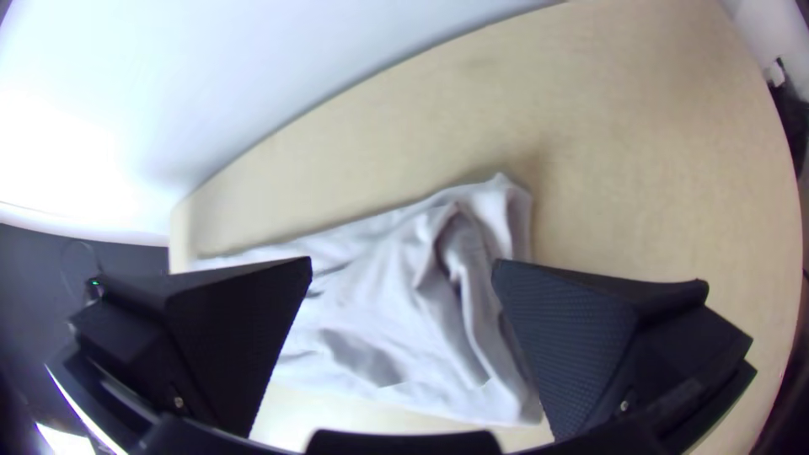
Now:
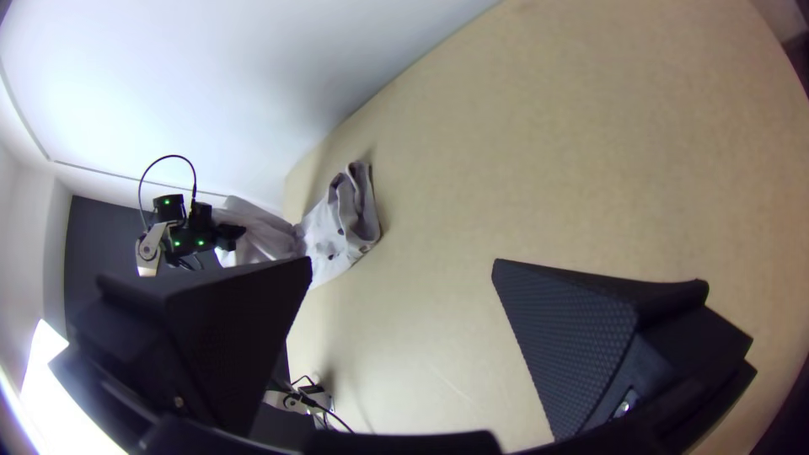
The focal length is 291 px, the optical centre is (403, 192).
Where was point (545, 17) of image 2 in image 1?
[506, 91]
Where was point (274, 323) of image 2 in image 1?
on the gripper
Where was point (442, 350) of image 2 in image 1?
out of view
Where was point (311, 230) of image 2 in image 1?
hidden
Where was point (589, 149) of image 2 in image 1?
hidden
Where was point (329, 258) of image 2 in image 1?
hidden
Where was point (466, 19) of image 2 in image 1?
[377, 57]
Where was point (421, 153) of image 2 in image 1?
hidden
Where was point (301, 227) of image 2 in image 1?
hidden
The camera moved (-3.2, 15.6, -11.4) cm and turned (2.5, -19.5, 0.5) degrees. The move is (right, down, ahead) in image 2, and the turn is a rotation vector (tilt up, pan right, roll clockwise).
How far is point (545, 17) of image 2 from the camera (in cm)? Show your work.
In image 1: (506, 91)
Lens distortion: too large to triangulate
Depth: about 29.9 cm
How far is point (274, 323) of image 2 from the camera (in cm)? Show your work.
In image 1: it moves with the camera, so can't triangulate
Depth: about 7.4 cm
